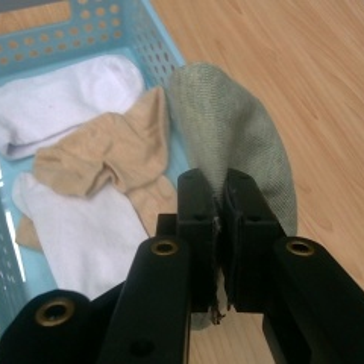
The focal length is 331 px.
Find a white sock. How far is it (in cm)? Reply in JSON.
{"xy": [47, 104], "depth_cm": 32.4}
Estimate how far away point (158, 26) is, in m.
0.285
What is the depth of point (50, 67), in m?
0.355
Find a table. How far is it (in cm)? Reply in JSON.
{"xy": [345, 137], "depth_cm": 36.7}
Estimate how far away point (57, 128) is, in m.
0.316
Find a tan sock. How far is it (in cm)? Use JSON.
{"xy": [102, 155], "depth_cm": 30.3}
